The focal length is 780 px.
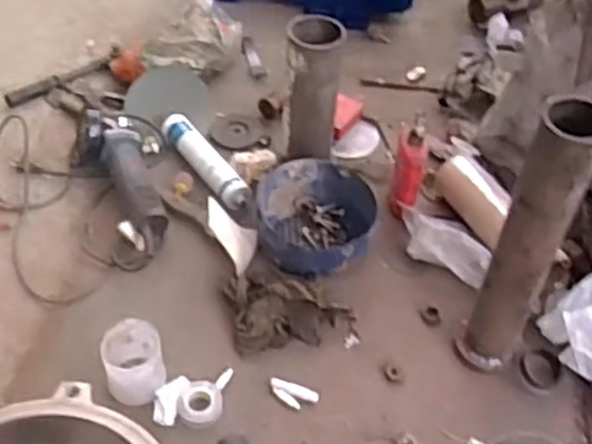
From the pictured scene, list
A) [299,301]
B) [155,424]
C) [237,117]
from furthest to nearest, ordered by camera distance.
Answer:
1. [237,117]
2. [299,301]
3. [155,424]

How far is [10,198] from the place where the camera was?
4.395 feet

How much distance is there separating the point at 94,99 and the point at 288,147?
44.0 cm

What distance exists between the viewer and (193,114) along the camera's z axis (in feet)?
4.867

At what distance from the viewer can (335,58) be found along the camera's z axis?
1.226 metres

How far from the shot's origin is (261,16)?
1.768m

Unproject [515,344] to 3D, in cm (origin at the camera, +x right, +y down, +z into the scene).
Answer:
(32.6, 18.1, 114.7)

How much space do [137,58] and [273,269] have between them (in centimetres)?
57.9

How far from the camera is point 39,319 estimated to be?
118.6 cm

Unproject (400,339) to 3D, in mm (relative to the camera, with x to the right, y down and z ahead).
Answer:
(158, 178, 1180)

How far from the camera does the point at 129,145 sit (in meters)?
1.355

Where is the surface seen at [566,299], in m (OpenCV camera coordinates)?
(0.413, 0.119, 1.177)

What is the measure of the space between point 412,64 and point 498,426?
2.915ft

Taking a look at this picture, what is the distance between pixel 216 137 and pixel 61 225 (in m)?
0.332

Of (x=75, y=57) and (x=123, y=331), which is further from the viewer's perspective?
(x=75, y=57)

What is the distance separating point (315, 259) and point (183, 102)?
48.2 cm

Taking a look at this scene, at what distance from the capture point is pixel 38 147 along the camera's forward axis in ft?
4.780

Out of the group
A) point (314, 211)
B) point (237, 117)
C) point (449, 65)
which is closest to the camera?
point (314, 211)

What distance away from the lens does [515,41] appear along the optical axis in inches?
69.70

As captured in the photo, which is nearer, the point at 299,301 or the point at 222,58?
the point at 299,301

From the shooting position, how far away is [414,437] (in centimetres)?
108.0

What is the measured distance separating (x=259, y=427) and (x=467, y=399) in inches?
12.02

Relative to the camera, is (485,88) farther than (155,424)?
Yes
